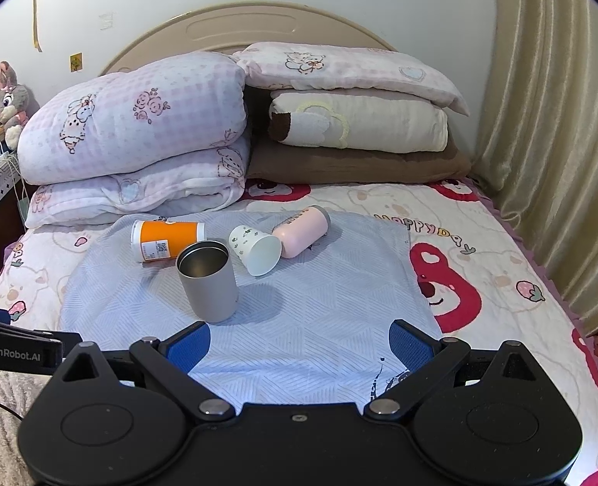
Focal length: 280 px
distance from camera to the pink cup near (x=302, y=231)? A rough figure will do. Tell me briefly.
Answer: The pink cup near (x=302, y=231) sits about 0.48 meters away.
Estimate how far from the lens the grey cup near (x=207, y=286) is. A rough figure will do. Tell me briefly.
Answer: The depth is 0.34 meters.
From where this photo was taken, how far away is the paper cup near (x=256, y=250)? A rough figure will do. Tell me briefly.
Answer: The camera is 0.44 meters from the paper cup near (x=256, y=250).
Compare the depth of the point at (x=215, y=87) and the point at (x=317, y=100). Which is farther? Tell me briefly.
Answer: Farther: the point at (x=317, y=100)
Could you estimate how far the point at (x=162, y=380) is from the camera? A rough figure will do. Tell me briefly.
Answer: Maybe 0.06 meters.
What's the range from the camera to the point at (x=85, y=128)? A rough figure will do. Tell me briefly.
Answer: 0.46 meters from the camera.
Which one's nearer, the point at (x=179, y=378) or the point at (x=505, y=302)? Tell me briefly.
Answer: The point at (x=179, y=378), it seems.
